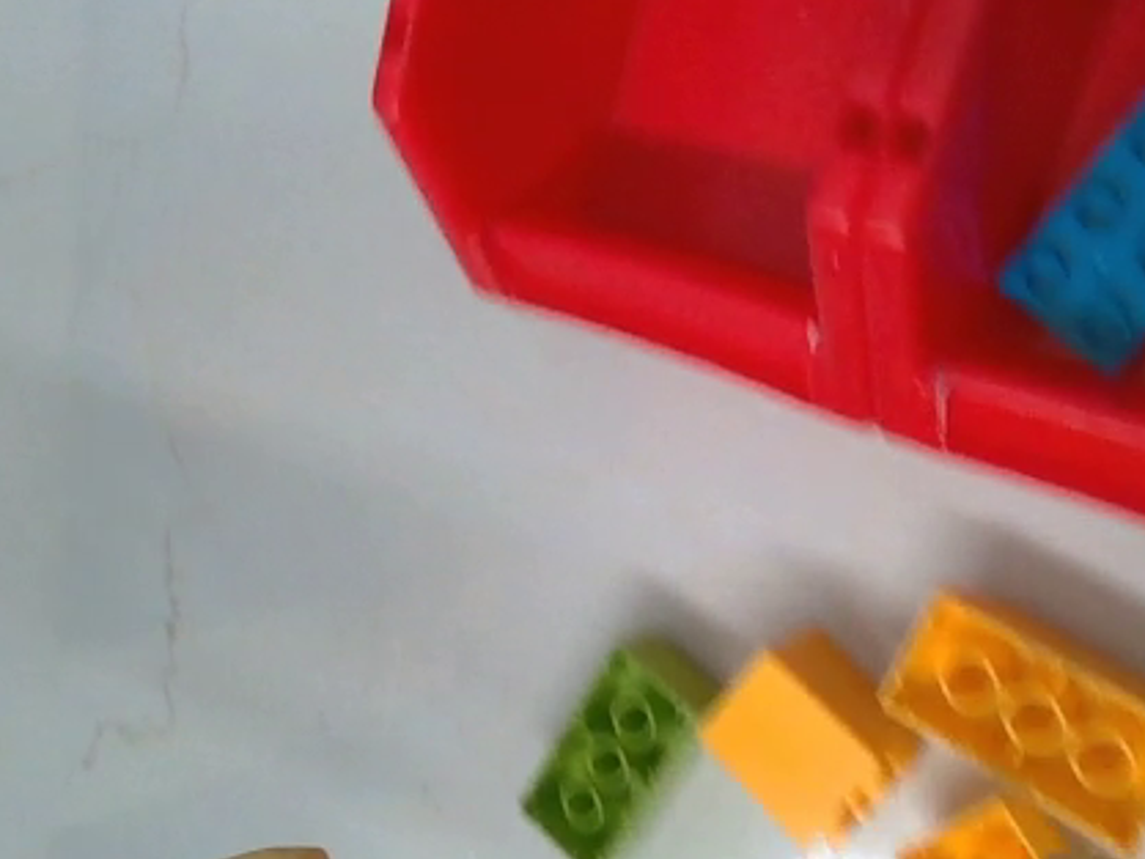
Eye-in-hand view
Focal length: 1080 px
Query: Is the orange brick at (800,731) narrow enough to fit in a gripper that opens to 6.5 centimetres?
Result: Yes
Query: Relative to the orange brick at (800,731), how far left/right, up/down and forward/back is the shallow red plastic three-compartment tray at (715,113), using the camera's directions? Give it in centimeters.
Result: left: 1.9, up: 15.7, forward: 2.6
Query: As the image shows it, is the shallow red plastic three-compartment tray at (715,113) left or right of the orange-yellow brick at (1014,695)?
Result: left
Query: Which direction on screen, down or up, brings the orange-yellow brick at (1014,695) to the shallow red plastic three-compartment tray at (715,113)?
Result: up
